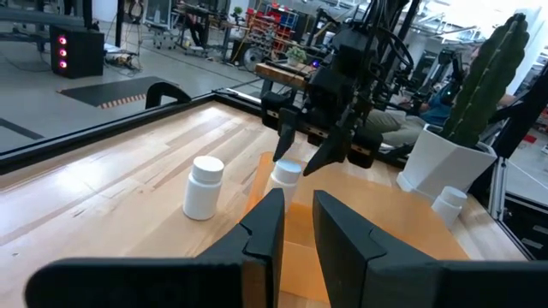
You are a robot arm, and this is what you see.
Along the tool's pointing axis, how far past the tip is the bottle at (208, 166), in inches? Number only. 7.7
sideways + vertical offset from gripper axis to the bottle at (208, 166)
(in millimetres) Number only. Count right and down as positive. [-88, 63]
